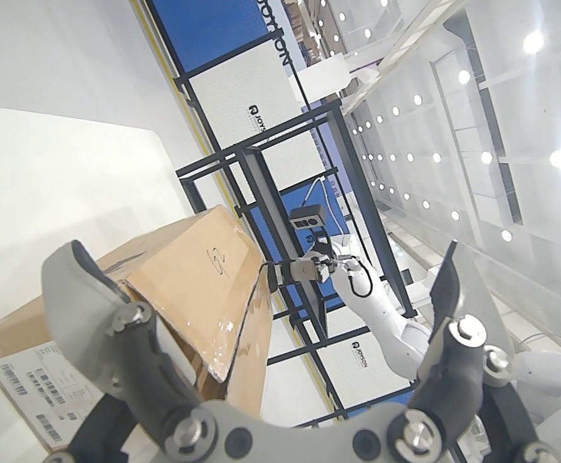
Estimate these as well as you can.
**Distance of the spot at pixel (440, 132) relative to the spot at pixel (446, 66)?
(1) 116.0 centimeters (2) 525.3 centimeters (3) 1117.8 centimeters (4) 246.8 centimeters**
1

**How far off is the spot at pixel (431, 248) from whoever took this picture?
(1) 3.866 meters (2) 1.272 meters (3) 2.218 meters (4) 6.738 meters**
4

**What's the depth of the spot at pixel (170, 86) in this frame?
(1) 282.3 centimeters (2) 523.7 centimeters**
1

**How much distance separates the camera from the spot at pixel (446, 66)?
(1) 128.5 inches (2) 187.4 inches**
2

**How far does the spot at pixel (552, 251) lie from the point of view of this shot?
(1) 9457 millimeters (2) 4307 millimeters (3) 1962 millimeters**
2

